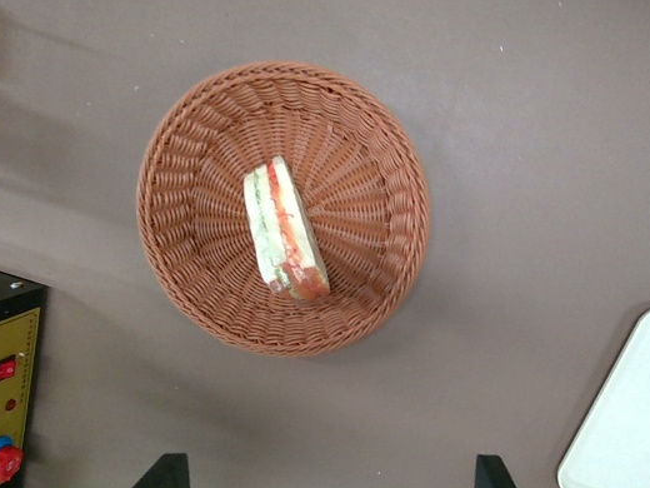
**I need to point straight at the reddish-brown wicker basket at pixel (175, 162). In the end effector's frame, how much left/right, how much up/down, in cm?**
left by 18.8; up by 14.2

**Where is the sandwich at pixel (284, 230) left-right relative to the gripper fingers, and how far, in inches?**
left by 2.7

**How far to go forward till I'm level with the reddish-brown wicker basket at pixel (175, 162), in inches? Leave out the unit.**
14.3

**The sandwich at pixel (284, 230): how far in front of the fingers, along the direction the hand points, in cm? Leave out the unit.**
30.4

